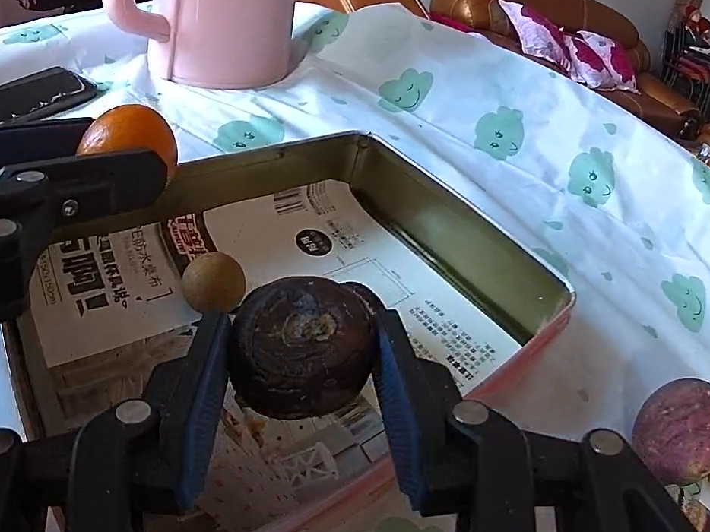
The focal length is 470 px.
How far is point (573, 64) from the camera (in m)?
2.137
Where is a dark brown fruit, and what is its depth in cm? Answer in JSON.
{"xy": [301, 354], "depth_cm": 10.3}
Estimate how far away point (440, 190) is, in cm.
22.0
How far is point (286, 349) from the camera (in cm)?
10.4
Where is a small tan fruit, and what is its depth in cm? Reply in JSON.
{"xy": [213, 280], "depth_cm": 18.1}
